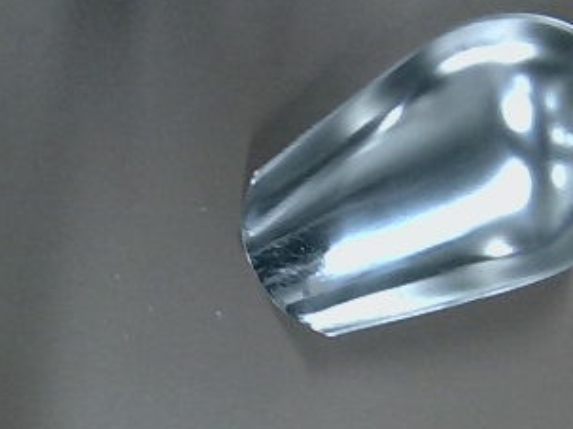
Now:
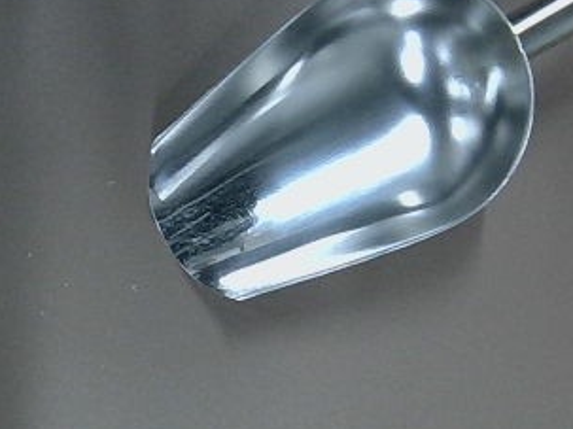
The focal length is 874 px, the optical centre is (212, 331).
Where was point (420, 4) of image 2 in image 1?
[531, 50]
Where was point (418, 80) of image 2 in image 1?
[524, 126]
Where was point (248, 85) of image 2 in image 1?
[347, 127]
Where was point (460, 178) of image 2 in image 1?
[560, 227]
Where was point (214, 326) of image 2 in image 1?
[298, 356]
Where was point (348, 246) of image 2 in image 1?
[441, 288]
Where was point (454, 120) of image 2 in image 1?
[556, 167]
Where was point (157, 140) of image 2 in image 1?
[253, 175]
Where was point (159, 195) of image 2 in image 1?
[250, 231]
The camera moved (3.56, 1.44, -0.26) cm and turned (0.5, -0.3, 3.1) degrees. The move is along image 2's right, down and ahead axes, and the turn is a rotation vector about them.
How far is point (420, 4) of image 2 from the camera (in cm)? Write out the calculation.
Same point in image 1: (531, 50)
Lens distortion: small
Without the rotation = (531, 50) rotated by (-0.5, 0.3, -3.1) degrees = (520, 41)
Shift in x = 520 − 420 = 100 px
Pixels from centre = 520 − 212 = 308 px
Depth = (focal length × move right − pixels from centre × move ahead) / shift = (874 × 3.56 − 308 × (-0.26)) / 100 = (3111.44 − (-80.08)) / 100 = 3191.52 / 100 = 31.9 cm
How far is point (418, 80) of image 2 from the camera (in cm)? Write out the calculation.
Same point in image 1: (524, 126)
Lens distortion: small
Without the rotation = (524, 126) rotated by (-0.5, 0.3, -3.1) degrees = (517, 117)
Shift in x = 517 − 418 = 99 px
Pixels from centre = 517 − 212 = 305 px
Depth = (focal length × move right − pixels from centre × move ahead) / shift = (874 × 3.56 − 305 × (-0.26)) / 99 = (3111.44 − (-79.3)) / 99 = 3190.74 / 99 = 32.2 cm
